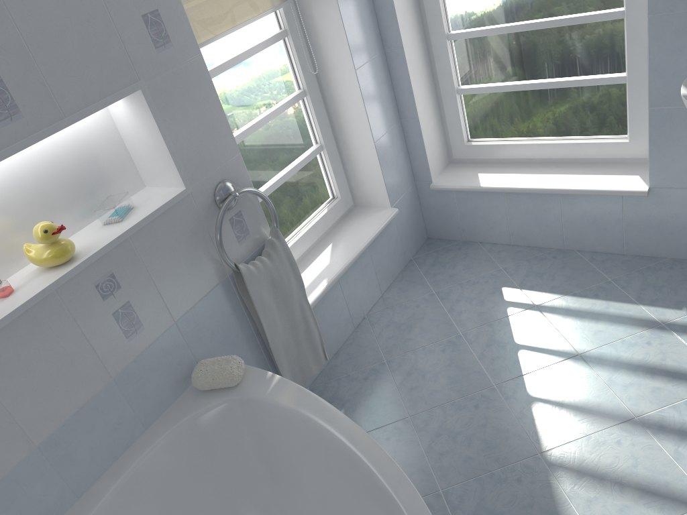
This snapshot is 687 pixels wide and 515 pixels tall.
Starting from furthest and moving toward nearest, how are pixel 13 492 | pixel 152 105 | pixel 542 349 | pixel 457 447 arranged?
pixel 542 349 > pixel 457 447 > pixel 152 105 > pixel 13 492

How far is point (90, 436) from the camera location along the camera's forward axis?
165cm

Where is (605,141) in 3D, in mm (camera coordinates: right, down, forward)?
(1129, -502, 2564)

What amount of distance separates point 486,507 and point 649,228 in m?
1.39

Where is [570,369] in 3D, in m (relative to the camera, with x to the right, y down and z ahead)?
(0.82, 0.40, 2.14)

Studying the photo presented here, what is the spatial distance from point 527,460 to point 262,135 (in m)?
1.53

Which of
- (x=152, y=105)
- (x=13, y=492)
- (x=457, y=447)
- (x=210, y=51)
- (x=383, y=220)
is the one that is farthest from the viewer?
(x=383, y=220)

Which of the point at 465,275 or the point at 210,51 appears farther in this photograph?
the point at 465,275

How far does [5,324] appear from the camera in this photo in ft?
4.69

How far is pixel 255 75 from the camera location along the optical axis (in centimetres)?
231

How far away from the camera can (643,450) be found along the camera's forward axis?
1.80 meters

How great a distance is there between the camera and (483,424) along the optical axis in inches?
80.3

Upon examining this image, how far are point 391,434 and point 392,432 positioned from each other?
0.01 metres

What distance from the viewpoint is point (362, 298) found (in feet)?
8.86

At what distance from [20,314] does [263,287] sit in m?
0.79

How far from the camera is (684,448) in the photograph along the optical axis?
1765mm

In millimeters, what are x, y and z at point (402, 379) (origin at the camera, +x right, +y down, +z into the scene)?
(229, 479, 2325)

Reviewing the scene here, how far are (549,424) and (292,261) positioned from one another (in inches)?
40.8

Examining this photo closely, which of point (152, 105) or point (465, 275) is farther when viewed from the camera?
point (465, 275)

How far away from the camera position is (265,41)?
7.63ft

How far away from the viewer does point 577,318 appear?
2344 millimetres

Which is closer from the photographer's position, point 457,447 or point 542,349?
point 457,447

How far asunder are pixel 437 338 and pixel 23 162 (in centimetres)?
163
